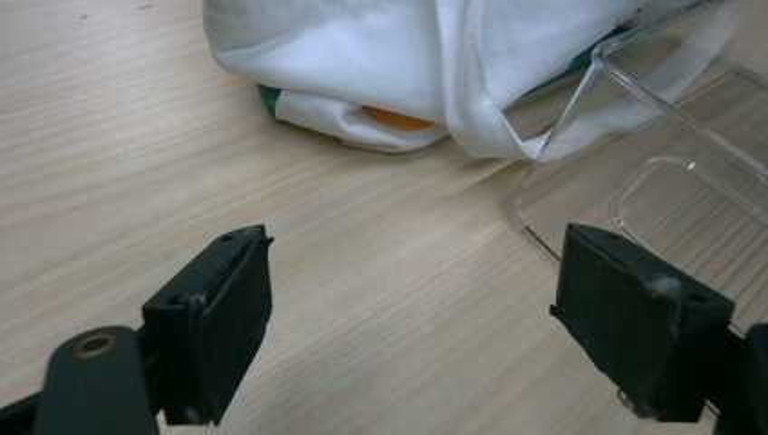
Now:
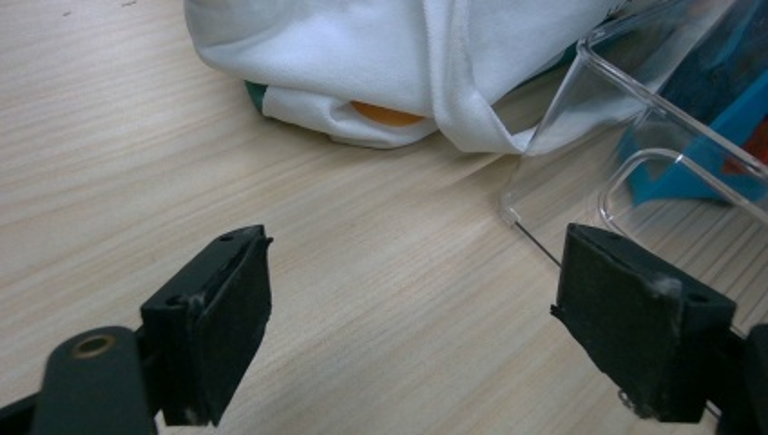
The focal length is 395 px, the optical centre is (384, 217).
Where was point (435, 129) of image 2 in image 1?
[445, 135]
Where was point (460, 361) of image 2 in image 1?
[469, 364]
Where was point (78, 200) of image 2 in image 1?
[94, 198]
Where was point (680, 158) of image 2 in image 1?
[692, 166]
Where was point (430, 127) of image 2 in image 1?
[440, 133]
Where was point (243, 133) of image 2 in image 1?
[256, 135]
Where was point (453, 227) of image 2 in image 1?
[462, 231]
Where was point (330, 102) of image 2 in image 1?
[342, 106]
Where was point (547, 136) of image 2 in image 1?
[560, 143]
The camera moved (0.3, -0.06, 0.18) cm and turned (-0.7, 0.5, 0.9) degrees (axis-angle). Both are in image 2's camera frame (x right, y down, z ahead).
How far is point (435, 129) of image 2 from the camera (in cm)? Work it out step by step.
In image 1: (445, 135)
Lens distortion: small
With the camera's turn undone = (445, 135) rotated by (0.7, -0.5, -0.9) degrees = (440, 129)
Parallax in x = 440 - 435 = 5 px, too small to triangulate
Depth ≈ 19.5 cm
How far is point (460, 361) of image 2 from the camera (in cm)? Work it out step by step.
In image 1: (469, 364)
Lens distortion: small
With the camera's turn undone = (469, 364) rotated by (0.7, -0.5, -0.9) degrees = (467, 357)
Parallax in x = 467 - 460 = 7 px, too small to triangulate
Depth ≈ 13.6 cm
